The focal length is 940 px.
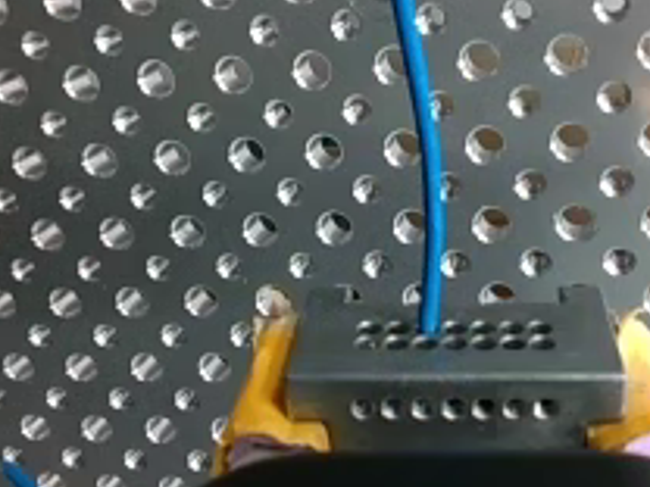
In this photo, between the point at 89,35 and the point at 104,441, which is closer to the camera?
the point at 89,35

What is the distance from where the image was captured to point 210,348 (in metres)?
0.262

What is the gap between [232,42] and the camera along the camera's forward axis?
227 millimetres

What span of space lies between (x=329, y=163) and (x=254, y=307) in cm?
4.6

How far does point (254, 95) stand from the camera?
230 millimetres

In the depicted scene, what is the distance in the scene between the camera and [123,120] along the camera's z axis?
24.4cm

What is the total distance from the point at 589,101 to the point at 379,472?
147mm

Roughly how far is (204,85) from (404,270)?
6.7 cm

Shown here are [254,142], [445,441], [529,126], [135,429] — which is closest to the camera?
[445,441]

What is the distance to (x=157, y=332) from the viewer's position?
26.5 cm

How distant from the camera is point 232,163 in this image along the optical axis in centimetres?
23.9

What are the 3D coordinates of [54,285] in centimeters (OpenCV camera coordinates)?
(-7.3, 1.1, 26.9)

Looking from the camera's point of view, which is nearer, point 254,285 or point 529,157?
point 529,157

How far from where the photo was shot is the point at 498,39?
20.8cm

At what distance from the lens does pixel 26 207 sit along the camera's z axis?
262 millimetres

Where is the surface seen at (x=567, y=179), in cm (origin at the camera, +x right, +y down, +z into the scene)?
(5.7, -1.5, 21.5)

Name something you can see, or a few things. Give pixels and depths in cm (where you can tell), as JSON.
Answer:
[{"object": "dark grey connector", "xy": [457, 366], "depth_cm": 11.3}, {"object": "blue cable", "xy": [420, 92]}]

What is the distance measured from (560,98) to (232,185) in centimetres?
8.5
